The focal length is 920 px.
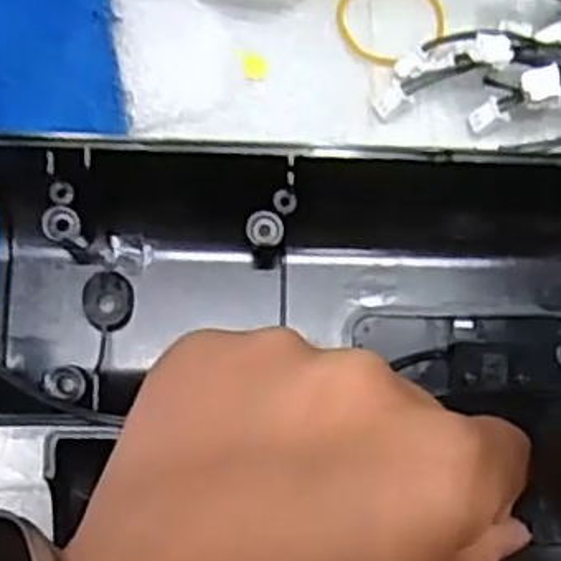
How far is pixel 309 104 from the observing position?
0.887 ft

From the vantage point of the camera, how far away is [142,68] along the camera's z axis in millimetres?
263

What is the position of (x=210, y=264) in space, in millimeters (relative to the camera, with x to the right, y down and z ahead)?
(-19, -4, 258)

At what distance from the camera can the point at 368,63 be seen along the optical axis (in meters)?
0.27

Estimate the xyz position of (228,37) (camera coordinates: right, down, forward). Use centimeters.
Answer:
(-1.4, -6.7, 26.8)

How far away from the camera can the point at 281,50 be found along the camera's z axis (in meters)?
0.27

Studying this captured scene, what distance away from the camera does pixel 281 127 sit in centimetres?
26.8

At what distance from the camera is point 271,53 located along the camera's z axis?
270 mm

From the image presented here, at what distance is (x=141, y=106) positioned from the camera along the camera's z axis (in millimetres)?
262

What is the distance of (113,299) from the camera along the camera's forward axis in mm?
247

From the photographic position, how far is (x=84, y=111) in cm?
25.9

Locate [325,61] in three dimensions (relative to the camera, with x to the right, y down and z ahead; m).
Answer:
(0.014, -0.062, 0.271)
